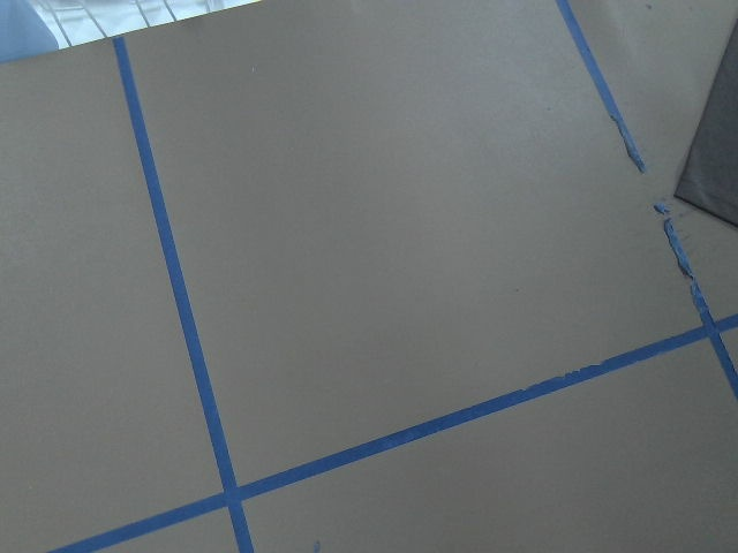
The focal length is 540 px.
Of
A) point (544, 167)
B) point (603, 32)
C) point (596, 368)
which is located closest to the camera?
point (596, 368)

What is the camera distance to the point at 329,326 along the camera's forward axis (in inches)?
16.88

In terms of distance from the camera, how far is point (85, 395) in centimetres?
40.9

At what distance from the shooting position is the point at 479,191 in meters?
0.46

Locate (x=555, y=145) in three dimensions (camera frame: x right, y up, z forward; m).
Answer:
(0.164, 0.118, 0.473)

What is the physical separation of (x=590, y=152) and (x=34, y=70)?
0.49m

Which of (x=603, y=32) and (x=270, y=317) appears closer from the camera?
(x=270, y=317)

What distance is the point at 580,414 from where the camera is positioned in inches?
16.62

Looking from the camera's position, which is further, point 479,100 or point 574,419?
point 479,100

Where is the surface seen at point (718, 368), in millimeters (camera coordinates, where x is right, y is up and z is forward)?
(284, -72, 435)

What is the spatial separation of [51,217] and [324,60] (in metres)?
0.27

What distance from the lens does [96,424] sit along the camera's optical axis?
40.4 centimetres

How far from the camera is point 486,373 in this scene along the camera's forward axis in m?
0.43

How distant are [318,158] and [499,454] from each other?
283 mm

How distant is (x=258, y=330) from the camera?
1.396 ft

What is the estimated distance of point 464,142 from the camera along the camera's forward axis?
47.0cm

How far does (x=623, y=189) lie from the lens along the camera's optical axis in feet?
1.53

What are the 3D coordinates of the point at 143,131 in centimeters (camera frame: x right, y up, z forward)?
(-19.3, 12.7, 45.9)

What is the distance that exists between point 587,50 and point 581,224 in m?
0.17

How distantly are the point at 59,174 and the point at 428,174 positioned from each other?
0.31 m

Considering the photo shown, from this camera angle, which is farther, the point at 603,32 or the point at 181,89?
the point at 603,32

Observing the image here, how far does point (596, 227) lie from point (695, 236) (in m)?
0.09

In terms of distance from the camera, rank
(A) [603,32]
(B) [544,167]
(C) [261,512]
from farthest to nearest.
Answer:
1. (A) [603,32]
2. (B) [544,167]
3. (C) [261,512]
